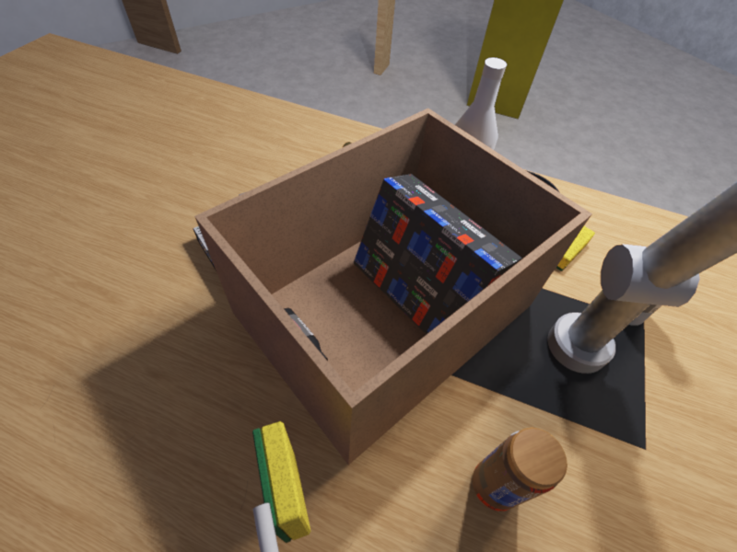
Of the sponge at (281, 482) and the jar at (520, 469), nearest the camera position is the sponge.
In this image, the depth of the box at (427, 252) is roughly 23.3 inches.
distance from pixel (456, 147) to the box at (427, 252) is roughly 7.2 inches
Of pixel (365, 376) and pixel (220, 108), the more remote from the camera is pixel (220, 108).
